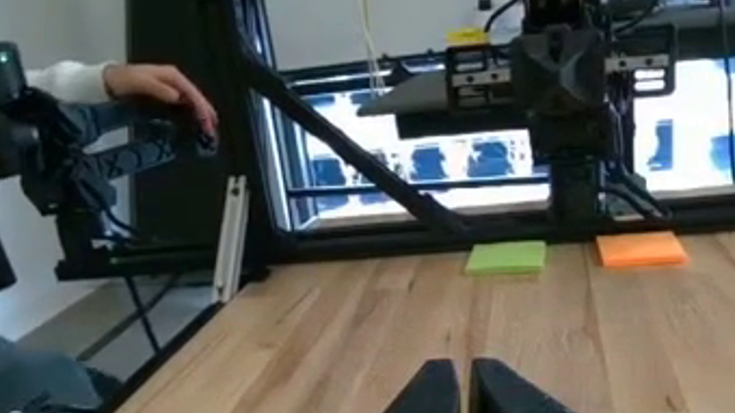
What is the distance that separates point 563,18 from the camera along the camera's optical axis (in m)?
0.607

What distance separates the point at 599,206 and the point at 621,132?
0.286ft

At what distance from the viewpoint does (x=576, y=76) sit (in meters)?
0.550

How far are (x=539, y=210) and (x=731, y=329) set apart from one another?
318 millimetres

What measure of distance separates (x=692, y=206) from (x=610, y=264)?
15.6 centimetres

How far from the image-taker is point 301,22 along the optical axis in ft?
9.963

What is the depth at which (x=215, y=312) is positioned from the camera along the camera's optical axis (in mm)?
698

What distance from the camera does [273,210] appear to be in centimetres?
82.3

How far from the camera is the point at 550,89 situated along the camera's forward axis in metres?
0.552

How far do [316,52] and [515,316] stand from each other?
261.2 cm

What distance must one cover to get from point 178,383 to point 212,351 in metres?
0.057

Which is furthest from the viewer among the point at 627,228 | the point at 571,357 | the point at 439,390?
the point at 627,228

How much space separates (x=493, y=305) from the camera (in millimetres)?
609

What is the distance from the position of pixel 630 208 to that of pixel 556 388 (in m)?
0.347

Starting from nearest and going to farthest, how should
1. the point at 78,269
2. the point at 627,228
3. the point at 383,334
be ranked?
1. the point at 383,334
2. the point at 627,228
3. the point at 78,269

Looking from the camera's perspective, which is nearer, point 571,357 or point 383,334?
point 571,357

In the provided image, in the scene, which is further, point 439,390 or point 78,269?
point 78,269

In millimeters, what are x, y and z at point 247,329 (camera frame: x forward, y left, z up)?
(638, 108, -113)

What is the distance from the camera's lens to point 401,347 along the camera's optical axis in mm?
555

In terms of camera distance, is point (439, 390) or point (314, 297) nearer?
point (439, 390)

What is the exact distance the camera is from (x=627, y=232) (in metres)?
0.723

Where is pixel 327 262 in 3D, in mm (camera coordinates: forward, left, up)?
(797, 44, -65)

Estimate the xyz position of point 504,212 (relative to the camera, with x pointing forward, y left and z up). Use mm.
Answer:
(808, -159, -9)
